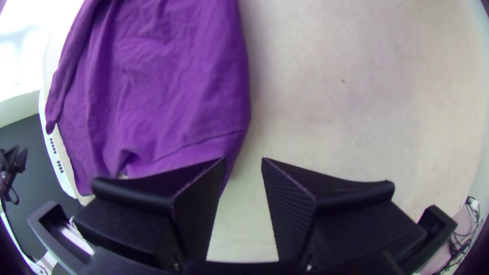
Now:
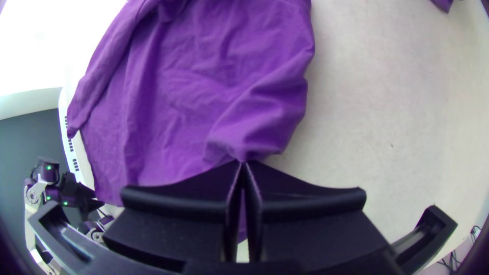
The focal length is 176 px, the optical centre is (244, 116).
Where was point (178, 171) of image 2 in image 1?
[127, 134]
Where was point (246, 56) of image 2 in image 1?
[179, 12]
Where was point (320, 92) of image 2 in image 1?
[248, 31]
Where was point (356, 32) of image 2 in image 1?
out of view
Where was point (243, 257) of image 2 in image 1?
hidden
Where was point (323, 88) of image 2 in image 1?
[251, 27]
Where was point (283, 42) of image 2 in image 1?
out of view
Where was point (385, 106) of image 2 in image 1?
[325, 38]
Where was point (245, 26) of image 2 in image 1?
out of view
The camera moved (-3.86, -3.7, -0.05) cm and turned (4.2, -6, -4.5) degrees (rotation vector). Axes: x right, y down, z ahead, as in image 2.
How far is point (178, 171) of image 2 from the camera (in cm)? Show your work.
In image 1: (127, 134)
Lens distortion: too large to triangulate
Depth by eye ≈ 17.7 cm
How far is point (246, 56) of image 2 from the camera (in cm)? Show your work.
In image 1: (179, 12)
Lens distortion: too large to triangulate
Depth by eye ≈ 13.8 cm
